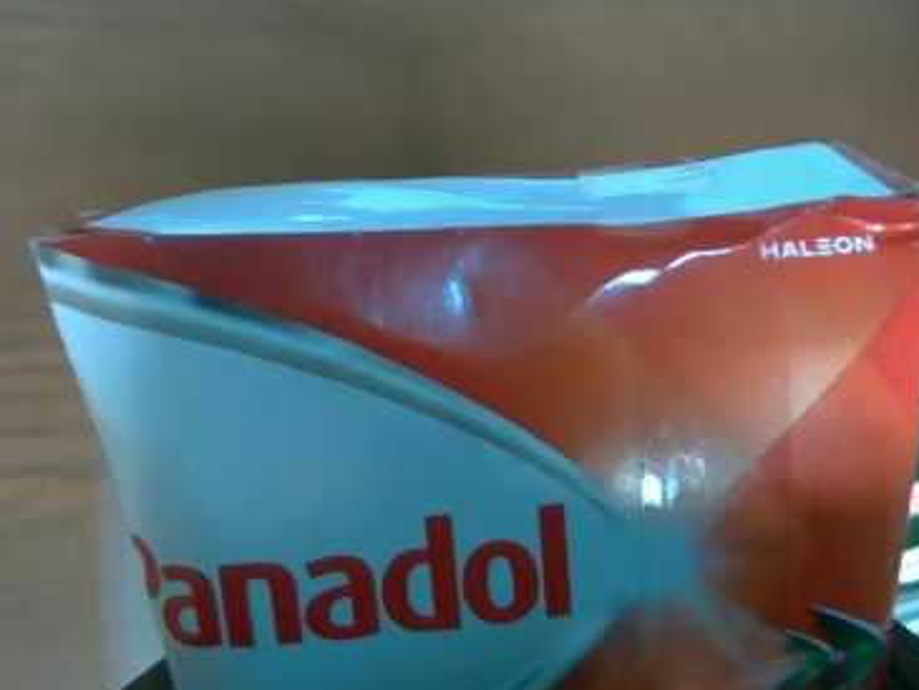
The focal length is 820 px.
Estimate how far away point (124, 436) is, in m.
0.060
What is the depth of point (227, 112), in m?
0.346
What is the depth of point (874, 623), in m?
0.069
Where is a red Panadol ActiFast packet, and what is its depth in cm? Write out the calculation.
Location: (504, 409)
Edges: (128, 525), (914, 463)
Apparent size = √((914 − 128)² + (525 − 463)²) = 788 px
True size ≈ 6.3 cm
Distance = focal length × true size / apparent size = 820 × 6.3 / 788 = 6.6 cm
